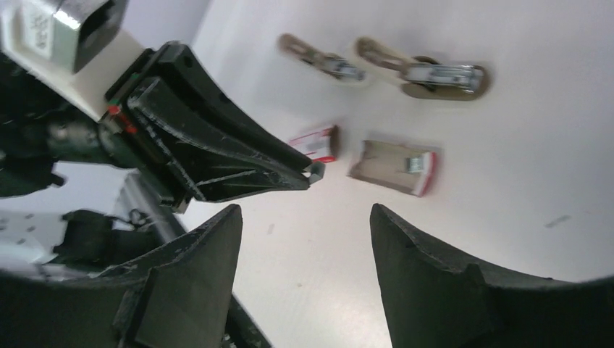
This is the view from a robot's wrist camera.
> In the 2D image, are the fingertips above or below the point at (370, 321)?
Above.
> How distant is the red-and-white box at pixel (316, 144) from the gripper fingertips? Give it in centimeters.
17.9cm.
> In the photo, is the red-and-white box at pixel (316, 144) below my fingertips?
No.
